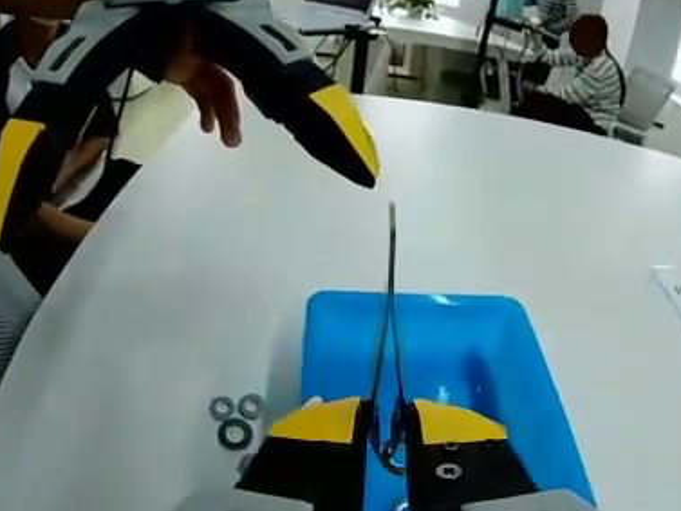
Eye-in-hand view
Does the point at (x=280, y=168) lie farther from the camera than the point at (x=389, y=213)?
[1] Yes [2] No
1
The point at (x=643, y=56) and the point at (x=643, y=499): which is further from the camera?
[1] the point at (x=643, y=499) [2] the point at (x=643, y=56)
2
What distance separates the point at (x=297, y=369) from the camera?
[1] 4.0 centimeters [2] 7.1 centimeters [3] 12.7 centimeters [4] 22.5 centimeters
4
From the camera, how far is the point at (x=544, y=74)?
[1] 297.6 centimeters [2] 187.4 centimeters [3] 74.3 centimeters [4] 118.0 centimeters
2
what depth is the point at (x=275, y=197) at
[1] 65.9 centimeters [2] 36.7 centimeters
2
